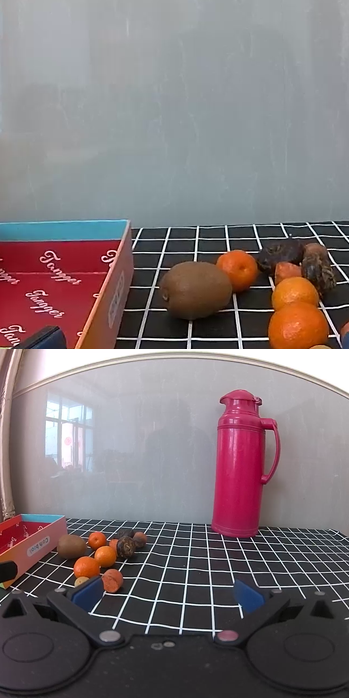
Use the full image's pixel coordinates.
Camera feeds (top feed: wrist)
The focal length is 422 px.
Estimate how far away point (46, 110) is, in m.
0.573
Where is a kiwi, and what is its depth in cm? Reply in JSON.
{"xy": [196, 290], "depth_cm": 32.8}
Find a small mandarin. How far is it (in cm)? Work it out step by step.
Position in the image: (237, 270)
Edge pixels: (229, 251), (251, 285)
Apparent size = √((251 - 229)² + (285 - 251)²) = 40 px
True size ≈ 3.7 cm
Depth = focal length × true size / apparent size = 422 × 3.7 / 40 = 39.0 cm
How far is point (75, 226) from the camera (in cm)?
41.6
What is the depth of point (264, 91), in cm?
57.3
